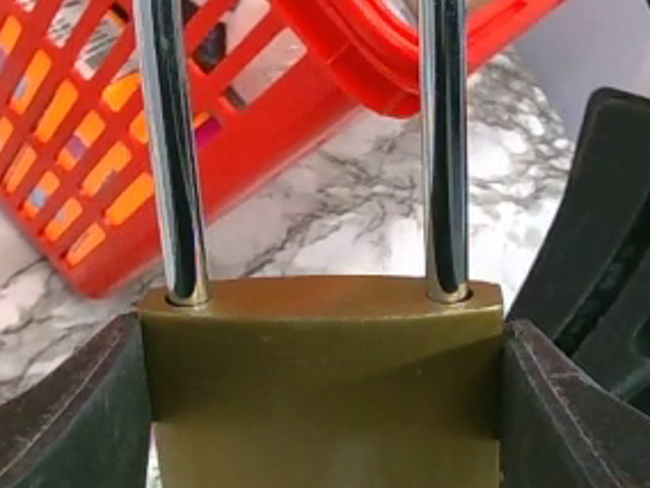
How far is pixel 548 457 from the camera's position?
0.347ft

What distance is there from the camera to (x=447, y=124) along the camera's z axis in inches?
5.02

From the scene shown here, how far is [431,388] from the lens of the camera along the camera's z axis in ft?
0.448

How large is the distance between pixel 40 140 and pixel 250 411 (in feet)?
0.834

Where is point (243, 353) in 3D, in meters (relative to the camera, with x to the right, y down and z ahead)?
(-0.012, 0.017, 0.137)

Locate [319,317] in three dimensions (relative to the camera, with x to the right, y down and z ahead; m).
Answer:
(-0.001, 0.011, 0.134)

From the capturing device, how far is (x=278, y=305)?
0.139 meters

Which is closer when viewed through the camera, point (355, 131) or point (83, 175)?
point (83, 175)

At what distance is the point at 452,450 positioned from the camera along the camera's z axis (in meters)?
0.141

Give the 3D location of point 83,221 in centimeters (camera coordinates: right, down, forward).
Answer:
(-9.9, -1.0, 37.3)

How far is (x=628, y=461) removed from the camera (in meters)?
0.087

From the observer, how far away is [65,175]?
364mm

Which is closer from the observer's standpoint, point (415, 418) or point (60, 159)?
point (415, 418)

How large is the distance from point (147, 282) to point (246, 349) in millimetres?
318

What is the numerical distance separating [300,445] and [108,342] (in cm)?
3.3

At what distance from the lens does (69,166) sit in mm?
363

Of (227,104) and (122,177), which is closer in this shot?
(227,104)

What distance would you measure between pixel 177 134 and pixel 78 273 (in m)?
0.284

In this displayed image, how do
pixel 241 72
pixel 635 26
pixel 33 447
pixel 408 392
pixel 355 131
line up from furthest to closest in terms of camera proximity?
pixel 635 26, pixel 355 131, pixel 241 72, pixel 408 392, pixel 33 447

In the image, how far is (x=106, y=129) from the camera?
332 millimetres

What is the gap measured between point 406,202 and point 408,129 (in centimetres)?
6.7

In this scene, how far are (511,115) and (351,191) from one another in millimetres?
223

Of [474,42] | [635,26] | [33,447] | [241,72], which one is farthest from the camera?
[635,26]
